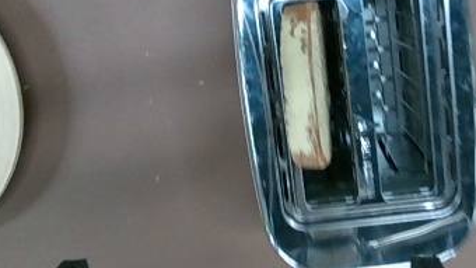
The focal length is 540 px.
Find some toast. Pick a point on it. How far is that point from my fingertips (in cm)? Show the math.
Where the fingertips would meet: pixel (251, 267), depth ≈ 16.4 cm
Toast: pixel (305, 101), depth ≈ 33.3 cm
Forward = object depth - fingertip depth = 33.3 - 16.4 = 16.9 cm
Right of the fingertips ≈ 2.2 cm
Down from the fingertips ≈ -4.0 cm
Total distance = sqrt(forward^2 + right^2 + down^2) = sqrt(16.9^2 + 2.2^2 + (-4.0)^2) = 17.5 cm
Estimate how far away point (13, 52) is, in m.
0.539
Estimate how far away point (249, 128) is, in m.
0.362
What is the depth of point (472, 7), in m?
0.519
